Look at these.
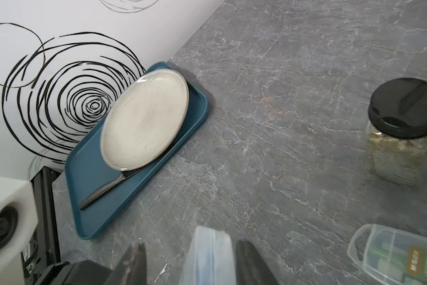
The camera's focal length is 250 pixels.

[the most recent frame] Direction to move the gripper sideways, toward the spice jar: right.
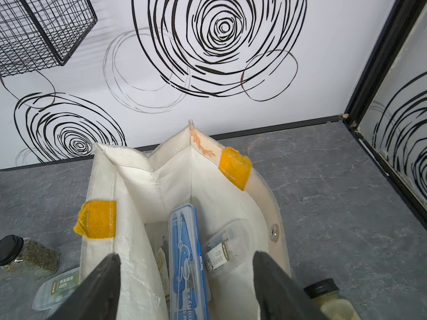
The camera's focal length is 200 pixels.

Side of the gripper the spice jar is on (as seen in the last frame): left
